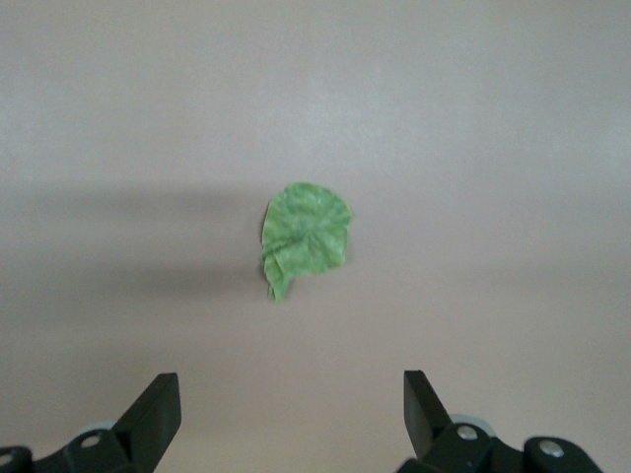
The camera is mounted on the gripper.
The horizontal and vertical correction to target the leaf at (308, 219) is 2 mm right and 48 mm up.
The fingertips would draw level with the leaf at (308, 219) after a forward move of 294 mm.
